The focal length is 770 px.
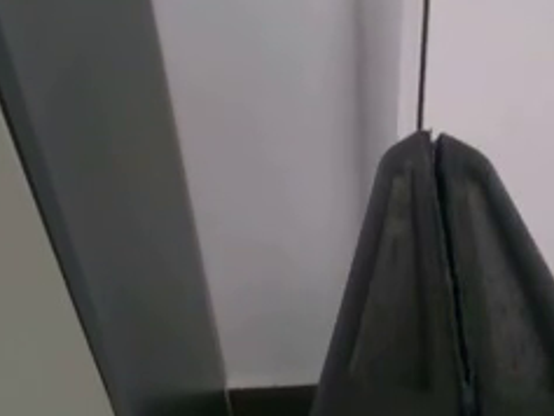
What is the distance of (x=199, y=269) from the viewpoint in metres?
0.741

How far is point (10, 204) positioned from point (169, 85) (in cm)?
25.6

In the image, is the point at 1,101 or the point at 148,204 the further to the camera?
the point at 148,204

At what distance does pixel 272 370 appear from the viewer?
879 mm

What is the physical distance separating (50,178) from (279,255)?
0.410m

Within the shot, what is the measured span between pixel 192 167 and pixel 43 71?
32.3 centimetres

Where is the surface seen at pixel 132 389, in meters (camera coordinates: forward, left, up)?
(0.488, 0.088, -0.111)

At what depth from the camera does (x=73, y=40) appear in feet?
1.267

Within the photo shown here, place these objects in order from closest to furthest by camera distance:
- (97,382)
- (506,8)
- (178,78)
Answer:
(506,8), (97,382), (178,78)

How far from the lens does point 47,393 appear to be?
468mm

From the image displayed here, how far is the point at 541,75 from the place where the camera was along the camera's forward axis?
0.985 feet

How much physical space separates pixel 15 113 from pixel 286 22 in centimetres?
27.1

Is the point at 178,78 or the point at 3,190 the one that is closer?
the point at 3,190

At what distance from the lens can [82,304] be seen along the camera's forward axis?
41.2 centimetres

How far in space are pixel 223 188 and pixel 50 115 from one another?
0.335m

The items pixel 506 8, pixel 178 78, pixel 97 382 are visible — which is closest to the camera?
pixel 506 8

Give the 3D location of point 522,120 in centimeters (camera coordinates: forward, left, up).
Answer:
(31.5, -10.5, 3.7)

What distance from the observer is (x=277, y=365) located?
87.5 centimetres

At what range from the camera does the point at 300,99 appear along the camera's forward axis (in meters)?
0.605

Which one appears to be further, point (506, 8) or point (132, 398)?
point (132, 398)

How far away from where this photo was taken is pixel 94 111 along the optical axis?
16.53 inches

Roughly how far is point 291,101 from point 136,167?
15.6 cm

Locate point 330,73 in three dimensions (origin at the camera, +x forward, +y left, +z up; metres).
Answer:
(0.587, -0.042, 0.104)
